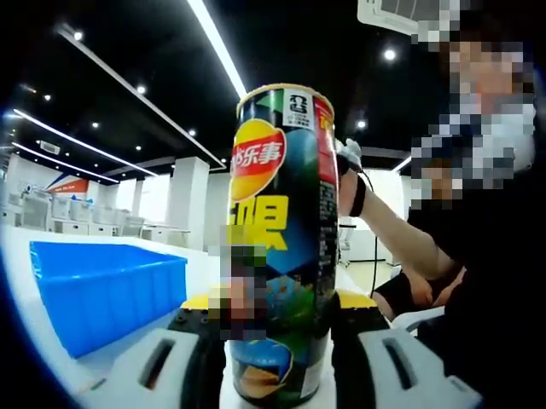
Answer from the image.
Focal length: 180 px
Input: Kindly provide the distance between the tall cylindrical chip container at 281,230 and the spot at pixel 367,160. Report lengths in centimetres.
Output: About 478.6 cm
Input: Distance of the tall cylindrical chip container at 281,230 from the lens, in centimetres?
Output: About 7.2 cm
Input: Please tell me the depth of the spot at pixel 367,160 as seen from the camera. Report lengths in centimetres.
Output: About 410.4 cm
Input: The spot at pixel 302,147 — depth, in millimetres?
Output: About 79 mm
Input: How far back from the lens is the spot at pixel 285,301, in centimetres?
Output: About 6.8 cm
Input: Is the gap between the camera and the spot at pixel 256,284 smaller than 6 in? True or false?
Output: True
